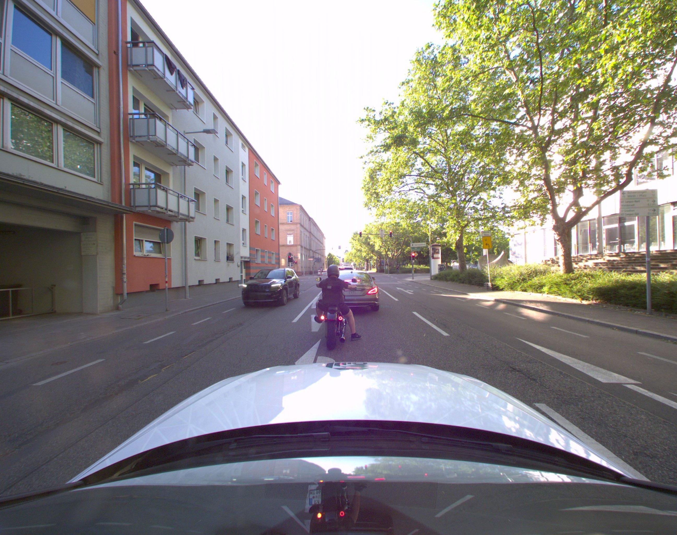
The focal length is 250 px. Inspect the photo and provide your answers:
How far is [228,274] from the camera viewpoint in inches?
715

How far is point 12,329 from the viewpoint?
6.63 metres

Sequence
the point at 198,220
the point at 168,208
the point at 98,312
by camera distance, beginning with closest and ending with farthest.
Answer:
1. the point at 98,312
2. the point at 168,208
3. the point at 198,220

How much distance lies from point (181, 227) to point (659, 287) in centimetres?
1883

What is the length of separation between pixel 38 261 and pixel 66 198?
4.04 meters

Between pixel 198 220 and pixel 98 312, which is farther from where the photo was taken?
pixel 198 220

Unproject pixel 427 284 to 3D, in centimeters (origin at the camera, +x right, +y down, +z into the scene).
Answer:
(721, 152, 2156)

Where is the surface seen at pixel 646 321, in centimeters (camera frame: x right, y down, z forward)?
(771, 139, 643)

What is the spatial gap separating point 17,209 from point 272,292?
7679mm

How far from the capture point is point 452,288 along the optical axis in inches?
682

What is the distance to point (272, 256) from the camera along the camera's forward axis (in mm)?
28770

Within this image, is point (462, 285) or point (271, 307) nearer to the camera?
point (271, 307)

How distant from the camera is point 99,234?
8.93m

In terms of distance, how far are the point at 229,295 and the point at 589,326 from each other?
15678mm

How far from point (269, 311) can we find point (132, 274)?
5876 mm

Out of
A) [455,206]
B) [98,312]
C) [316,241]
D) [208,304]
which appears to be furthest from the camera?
[316,241]

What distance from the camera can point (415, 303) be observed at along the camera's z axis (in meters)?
10.4

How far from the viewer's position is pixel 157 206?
10057 millimetres

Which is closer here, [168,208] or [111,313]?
[111,313]

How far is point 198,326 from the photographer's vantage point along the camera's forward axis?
287 inches

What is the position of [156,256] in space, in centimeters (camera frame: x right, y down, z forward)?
(-872, -46, 1184)

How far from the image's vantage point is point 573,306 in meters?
8.82

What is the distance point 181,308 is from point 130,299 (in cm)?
195
